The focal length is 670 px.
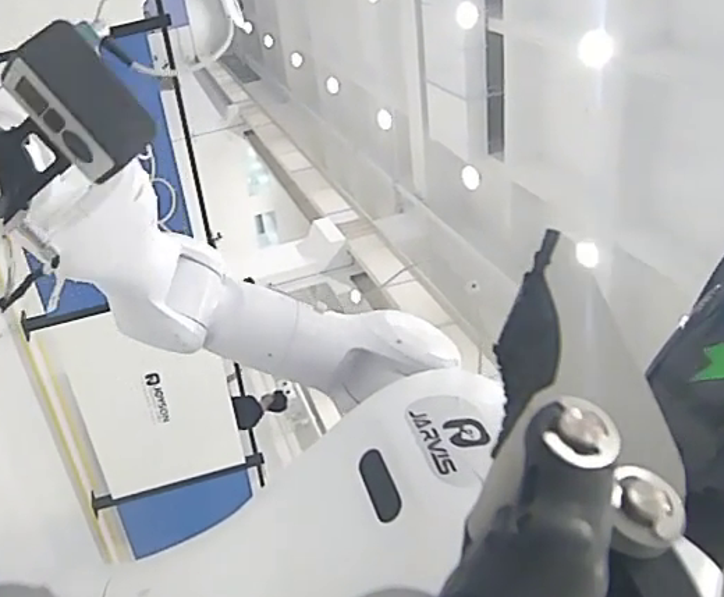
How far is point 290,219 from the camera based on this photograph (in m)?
7.041

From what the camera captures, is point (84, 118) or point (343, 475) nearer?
point (84, 118)

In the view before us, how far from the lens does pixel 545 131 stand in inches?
225.39

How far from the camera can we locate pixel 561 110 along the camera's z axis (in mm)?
5536

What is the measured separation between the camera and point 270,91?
25.138ft

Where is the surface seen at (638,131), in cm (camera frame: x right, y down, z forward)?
(195.1, -119.9, 510.5)

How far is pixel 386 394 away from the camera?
636mm

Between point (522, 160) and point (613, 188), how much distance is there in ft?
2.775

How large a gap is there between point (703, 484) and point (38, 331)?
361.9cm

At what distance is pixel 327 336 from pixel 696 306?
34.1 centimetres

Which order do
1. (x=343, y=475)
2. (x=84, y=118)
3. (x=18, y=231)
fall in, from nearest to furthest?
1. (x=84, y=118)
2. (x=18, y=231)
3. (x=343, y=475)

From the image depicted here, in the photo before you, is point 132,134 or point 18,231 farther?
point 18,231

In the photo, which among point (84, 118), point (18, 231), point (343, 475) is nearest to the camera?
point (84, 118)

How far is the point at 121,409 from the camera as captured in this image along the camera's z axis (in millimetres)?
4007

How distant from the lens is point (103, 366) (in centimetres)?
380.7

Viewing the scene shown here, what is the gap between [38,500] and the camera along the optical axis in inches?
124.54

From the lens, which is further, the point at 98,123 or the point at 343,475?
the point at 343,475

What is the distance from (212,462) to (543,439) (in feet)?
15.057

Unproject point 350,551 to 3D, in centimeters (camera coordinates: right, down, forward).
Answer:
(-1.1, 18.7, 52.9)

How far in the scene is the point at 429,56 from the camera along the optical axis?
6.531m

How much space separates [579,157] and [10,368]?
445.5 centimetres

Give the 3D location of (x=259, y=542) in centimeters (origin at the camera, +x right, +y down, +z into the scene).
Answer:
(-8.5, 20.2, 57.6)

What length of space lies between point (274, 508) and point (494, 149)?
6088 millimetres
